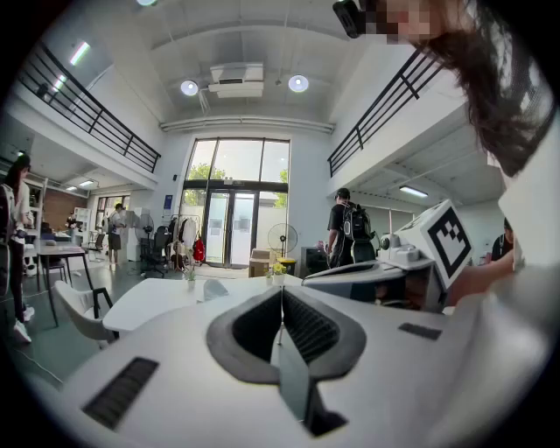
* **direct distance the spot at column 244, row 158–the spot at column 164, row 166 (feet):** 9
* **line length the spot at column 339, row 276 to the spot at column 278, row 110 (feet):** 17
* **farther object (the spot at column 330, row 210 | the spot at column 339, row 276):** spot at column 330, row 210
* **the spot at column 164, row 166 z distance from camera (feet):** 11
* **the spot at column 193, row 168 depth (from camera) (feet):** 12
* **the spot at column 244, row 158 depth estimate (feet):** 13
* **measured depth of the spot at column 278, row 110 (feet):** 12
* **measured depth of the spot at column 206, row 258 (feet):** 12
